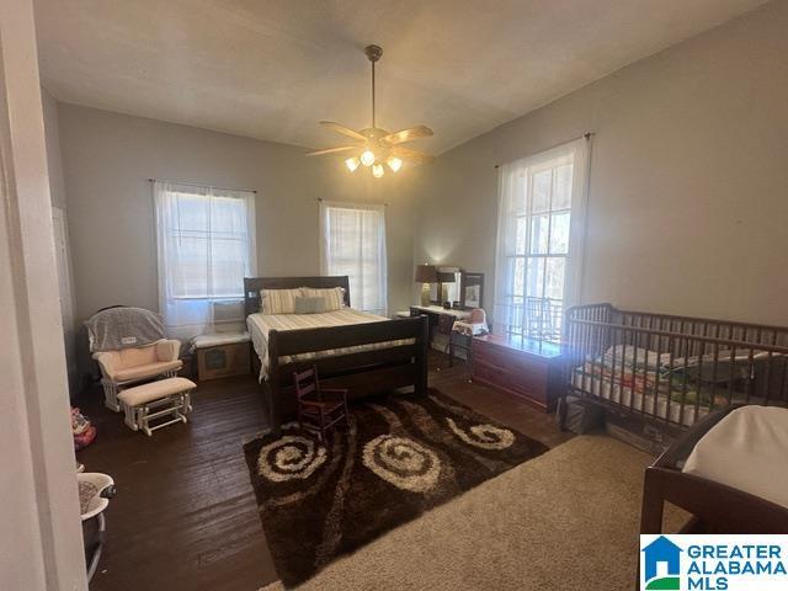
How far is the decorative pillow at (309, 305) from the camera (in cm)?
436.3
